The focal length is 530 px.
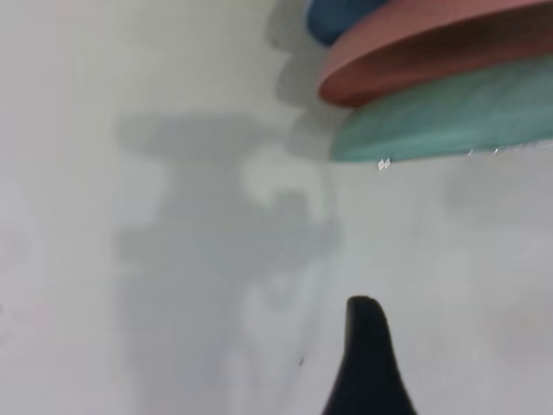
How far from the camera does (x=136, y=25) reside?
326 mm

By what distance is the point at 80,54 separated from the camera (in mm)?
322

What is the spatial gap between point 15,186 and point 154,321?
11.5 cm

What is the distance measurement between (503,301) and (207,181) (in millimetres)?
203

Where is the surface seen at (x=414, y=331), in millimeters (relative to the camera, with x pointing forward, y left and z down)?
(339, -84, 75)

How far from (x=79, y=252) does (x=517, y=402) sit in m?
0.290

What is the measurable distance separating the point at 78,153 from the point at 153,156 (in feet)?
0.145

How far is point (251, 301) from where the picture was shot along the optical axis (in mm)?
333

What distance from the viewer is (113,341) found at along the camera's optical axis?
32.9 centimetres

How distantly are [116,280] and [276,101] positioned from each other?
14.9 centimetres

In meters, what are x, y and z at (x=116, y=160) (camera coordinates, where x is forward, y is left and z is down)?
(0.323, 0.101, -0.032)

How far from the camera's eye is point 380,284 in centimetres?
33.8

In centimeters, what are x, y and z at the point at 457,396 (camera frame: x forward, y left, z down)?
(34.0, -11.1, 11.6)

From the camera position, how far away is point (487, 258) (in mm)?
341

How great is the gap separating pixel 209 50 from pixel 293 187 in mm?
99

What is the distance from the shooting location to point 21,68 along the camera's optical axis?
320mm

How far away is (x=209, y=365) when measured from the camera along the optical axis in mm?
333

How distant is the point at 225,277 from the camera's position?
1.088ft
